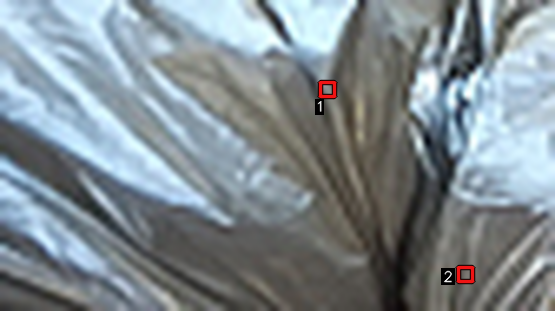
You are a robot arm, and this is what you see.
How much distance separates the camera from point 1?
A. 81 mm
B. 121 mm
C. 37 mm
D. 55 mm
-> B
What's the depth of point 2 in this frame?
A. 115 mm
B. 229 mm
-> A
